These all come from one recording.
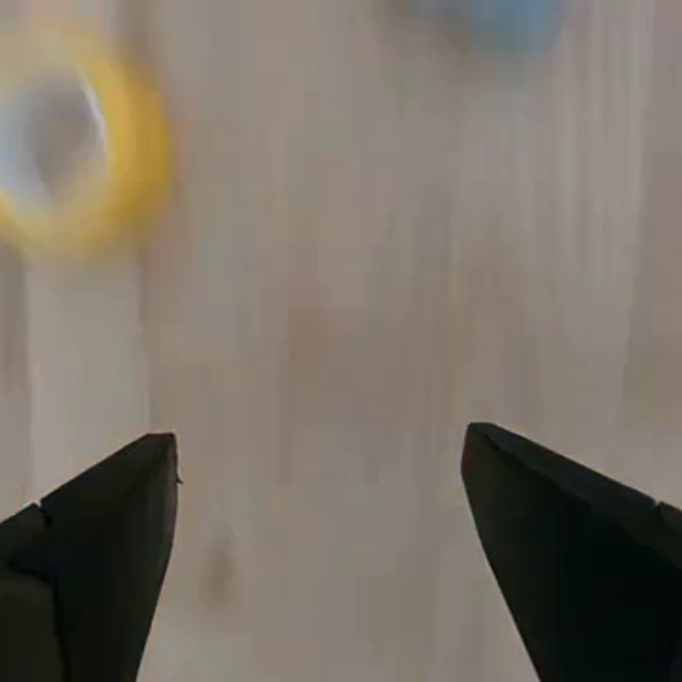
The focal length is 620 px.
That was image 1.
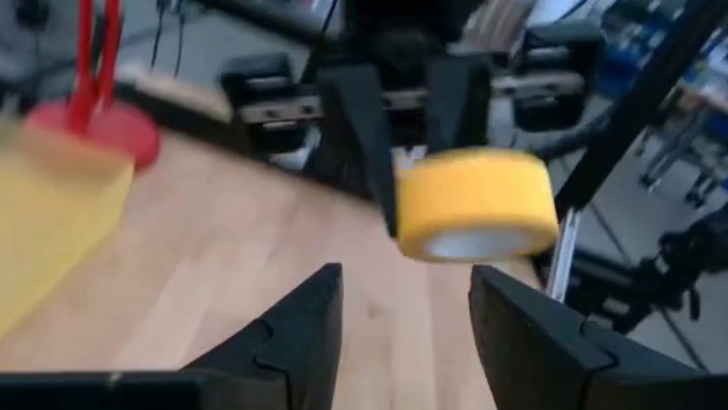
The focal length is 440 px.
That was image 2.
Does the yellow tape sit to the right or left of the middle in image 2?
right
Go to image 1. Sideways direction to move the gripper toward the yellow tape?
left
